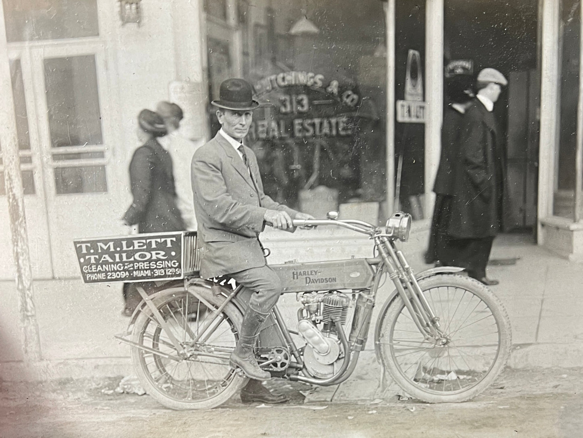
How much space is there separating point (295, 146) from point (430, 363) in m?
1.89

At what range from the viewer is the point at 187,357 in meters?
3.45

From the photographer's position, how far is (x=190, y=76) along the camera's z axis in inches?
138

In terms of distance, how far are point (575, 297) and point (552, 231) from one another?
1.72ft

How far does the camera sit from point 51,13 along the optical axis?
342 cm

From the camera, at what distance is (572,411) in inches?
135

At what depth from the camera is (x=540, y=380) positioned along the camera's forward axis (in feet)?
12.0

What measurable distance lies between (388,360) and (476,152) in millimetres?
1628

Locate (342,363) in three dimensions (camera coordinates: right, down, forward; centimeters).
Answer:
(34, 98, 335)

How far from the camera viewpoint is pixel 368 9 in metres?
3.50

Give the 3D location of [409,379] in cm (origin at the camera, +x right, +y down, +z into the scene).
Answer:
(82, 111, 342)

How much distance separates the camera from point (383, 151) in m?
3.62

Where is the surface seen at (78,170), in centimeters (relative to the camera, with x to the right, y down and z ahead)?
(-156, -35, 362)

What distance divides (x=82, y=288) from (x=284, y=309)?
5.09 feet

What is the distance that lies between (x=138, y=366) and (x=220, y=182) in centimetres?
150

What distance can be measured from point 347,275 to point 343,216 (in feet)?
1.83

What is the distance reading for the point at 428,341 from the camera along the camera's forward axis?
327 centimetres

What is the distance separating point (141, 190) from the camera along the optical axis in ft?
11.8
